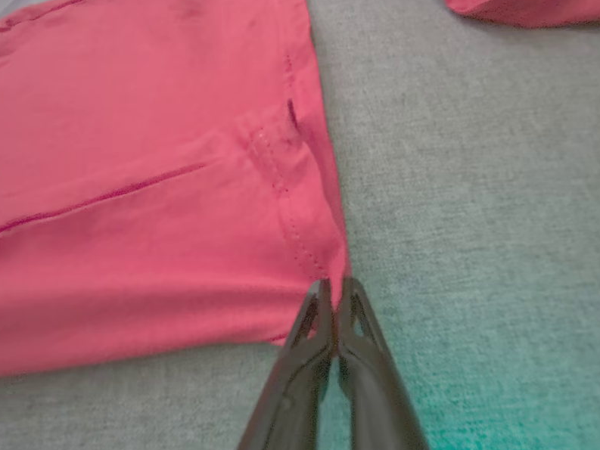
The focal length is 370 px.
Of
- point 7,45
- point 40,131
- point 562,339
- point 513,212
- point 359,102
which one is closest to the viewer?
point 562,339

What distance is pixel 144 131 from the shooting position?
159mm

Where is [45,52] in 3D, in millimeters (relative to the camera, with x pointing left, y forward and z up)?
(134, 213, 91)

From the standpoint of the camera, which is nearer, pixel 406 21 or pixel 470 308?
pixel 470 308

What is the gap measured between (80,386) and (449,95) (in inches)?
6.23

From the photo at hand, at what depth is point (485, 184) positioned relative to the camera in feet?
0.386

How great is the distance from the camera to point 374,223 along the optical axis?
117 millimetres

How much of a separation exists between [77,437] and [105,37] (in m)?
0.195

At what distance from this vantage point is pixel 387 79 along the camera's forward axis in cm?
15.6

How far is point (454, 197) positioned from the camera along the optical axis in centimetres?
11.7

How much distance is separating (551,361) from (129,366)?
0.114m

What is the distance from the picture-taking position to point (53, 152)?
0.161 meters

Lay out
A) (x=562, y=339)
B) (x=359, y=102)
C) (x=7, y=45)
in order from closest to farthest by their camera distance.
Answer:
(x=562, y=339) → (x=359, y=102) → (x=7, y=45)

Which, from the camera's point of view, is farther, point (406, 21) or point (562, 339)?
point (406, 21)

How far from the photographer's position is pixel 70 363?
0.356 feet

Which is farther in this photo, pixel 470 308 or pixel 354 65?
pixel 354 65

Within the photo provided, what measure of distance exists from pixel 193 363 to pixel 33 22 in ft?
0.799

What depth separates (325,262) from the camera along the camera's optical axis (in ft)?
0.348

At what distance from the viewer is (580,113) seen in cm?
12.9

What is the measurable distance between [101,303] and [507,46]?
183 mm

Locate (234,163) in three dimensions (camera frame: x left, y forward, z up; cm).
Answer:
(2.2, 13.3, 2.1)

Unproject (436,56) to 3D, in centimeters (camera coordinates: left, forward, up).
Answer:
(-5.8, 16.0, 7.1)

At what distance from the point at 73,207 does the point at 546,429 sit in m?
0.155
